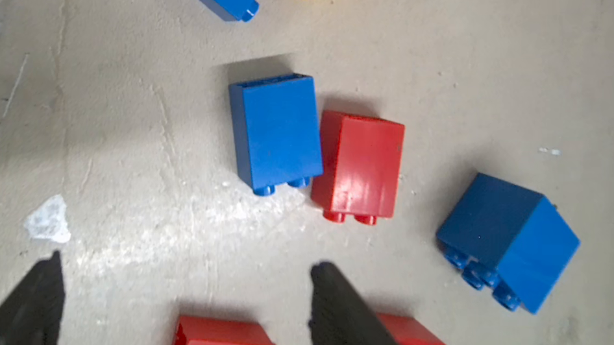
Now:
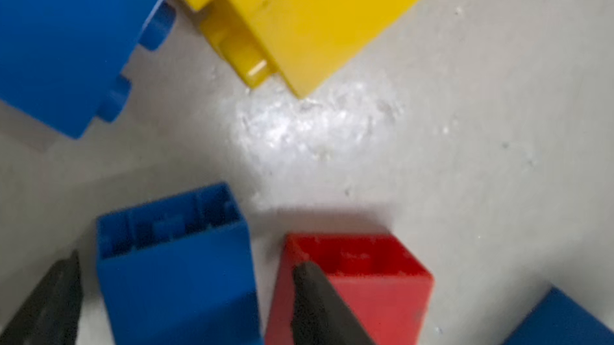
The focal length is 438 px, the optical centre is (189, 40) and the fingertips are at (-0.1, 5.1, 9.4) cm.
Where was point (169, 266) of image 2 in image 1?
[275, 97]
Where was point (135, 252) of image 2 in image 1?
[258, 87]
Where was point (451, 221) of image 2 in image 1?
[414, 117]
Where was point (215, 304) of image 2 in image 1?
[296, 125]
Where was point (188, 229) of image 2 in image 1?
[283, 79]
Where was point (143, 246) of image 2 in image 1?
[261, 84]
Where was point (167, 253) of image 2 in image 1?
[274, 89]
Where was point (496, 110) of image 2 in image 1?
[432, 51]
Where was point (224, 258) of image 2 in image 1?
[302, 97]
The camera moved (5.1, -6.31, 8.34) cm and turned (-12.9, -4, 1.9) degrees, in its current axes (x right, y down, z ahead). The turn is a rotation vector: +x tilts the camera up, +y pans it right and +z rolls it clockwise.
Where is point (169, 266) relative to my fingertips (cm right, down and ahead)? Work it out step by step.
Same point in image 1: (275, 97)
Lens distortion: small
With the camera's turn undone = (275, 97) rotated by (12.9, 4, -1.9) degrees = (307, -5)
Parallax in y = -5 - 266 = -271 px
Pixels from centre = -5 - 40 = -45 px
Depth = (focal length × move down - pixels from centre × move ahead) / parallax = (438 × (-6.31) - (-45) × 8.34) / (-271) = (-2763.78 - (-375.3)) / (-271) = -2388.48 / (-271) = 8.8 cm
Right of the camera ≈ -0.4 cm
Down from the camera ≈ 4.3 cm
From the fingertips = (right, down, depth) - fingertips = (-0.4, 4.3, 8.8) - (-0.1, 5.1, 9.4) = (-0.3, -0.8, -0.6) cm
If I closed now, would that point be between the fingertips? maybe
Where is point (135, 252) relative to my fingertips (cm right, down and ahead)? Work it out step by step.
Same point in image 1: (258, 87)
Lens distortion: small
With the camera's turn undone = (258, 87) rotated by (12.9, 4, -1.9) degrees = (290, -15)
Parallax in y = -15 - 252 = -267 px
Pixels from centre = -15 - 40 = -55 px
Depth = (focal length × move down - pixels from centre × move ahead) / parallax = (438 × (-6.31) - (-55) × 8.34) / (-267) = (-2763.78 - (-458.7)) / (-267) = -2305.08 / (-267) = 8.6 cm
Right of the camera ≈ -1.0 cm
Down from the camera ≈ 3.9 cm
From the fingertips = (right, down, depth) - fingertips = (-1.0, 3.9, 8.6) - (-0.1, 5.1, 9.4) = (-0.9, -1.2, -0.8) cm
If I closed now, would that point be between the fingertips? maybe
